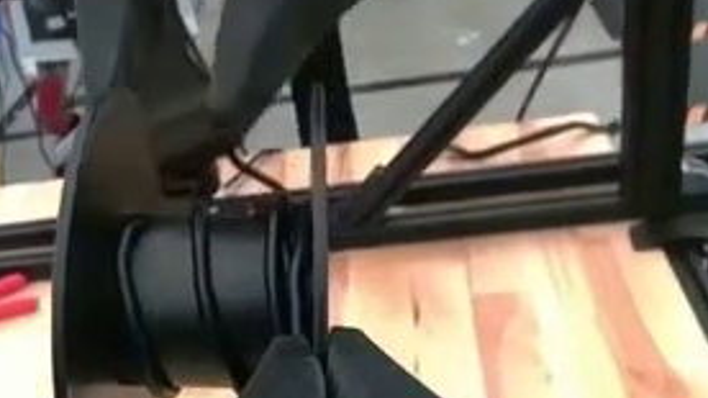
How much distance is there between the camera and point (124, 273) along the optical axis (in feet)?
0.41

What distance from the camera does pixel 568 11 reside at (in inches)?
23.51

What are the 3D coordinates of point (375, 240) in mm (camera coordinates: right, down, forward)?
(16, 34, 697)

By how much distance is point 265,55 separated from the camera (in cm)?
14.0

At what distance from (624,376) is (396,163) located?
0.763 ft

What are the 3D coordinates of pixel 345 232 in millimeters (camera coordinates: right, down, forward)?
(-10, 28, 697)

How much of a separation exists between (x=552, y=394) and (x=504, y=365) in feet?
0.13

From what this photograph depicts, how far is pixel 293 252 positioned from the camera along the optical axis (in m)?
0.13

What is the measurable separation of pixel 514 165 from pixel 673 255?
0.16m

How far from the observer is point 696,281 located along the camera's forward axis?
2.019 ft

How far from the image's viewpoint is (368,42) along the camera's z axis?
3.15 m

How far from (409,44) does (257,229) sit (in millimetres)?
2989

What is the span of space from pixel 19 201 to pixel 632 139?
598 millimetres

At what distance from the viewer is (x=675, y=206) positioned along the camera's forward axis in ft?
2.19

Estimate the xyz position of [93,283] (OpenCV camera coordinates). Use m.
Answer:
(-0.039, 0.013, 0.120)

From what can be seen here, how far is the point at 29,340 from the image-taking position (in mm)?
653

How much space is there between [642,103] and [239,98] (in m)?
0.54

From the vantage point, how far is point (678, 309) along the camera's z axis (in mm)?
592
